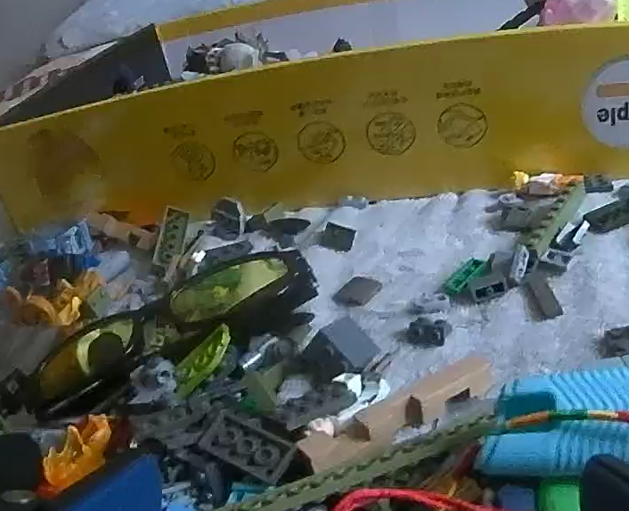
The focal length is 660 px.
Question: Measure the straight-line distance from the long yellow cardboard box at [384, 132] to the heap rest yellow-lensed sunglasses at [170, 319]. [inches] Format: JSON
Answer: {"value_in": 6.6}

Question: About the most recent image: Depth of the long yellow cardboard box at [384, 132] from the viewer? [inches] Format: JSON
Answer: {"value_in": 14.6}

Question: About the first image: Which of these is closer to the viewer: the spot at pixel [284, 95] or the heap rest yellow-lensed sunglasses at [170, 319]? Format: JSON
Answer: {"value": "heap rest yellow-lensed sunglasses at [170, 319]"}

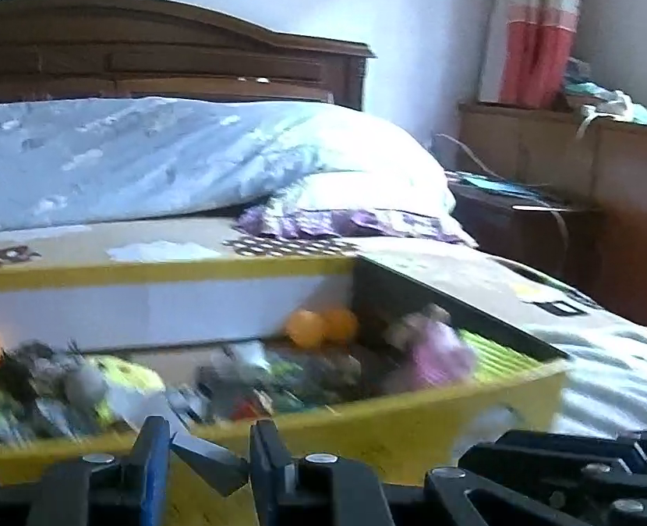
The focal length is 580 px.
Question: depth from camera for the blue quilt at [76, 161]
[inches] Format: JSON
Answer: {"value_in": 51.9}

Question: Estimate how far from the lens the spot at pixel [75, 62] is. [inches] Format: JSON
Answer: {"value_in": 68.9}

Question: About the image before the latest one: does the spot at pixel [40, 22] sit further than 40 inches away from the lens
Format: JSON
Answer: {"value": true}

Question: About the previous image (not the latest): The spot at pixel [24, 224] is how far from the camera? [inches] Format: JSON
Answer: {"value_in": 17.9}

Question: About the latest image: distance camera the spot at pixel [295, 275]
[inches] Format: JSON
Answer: {"value_in": 24.9}

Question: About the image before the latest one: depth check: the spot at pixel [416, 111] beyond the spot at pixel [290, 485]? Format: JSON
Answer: {"value": true}

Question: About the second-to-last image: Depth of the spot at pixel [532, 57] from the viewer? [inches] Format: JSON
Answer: {"value_in": 12.9}

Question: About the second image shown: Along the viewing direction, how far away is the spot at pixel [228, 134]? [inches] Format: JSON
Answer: {"value_in": 54.8}

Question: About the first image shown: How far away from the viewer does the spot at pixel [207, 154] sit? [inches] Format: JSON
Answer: {"value_in": 15.7}

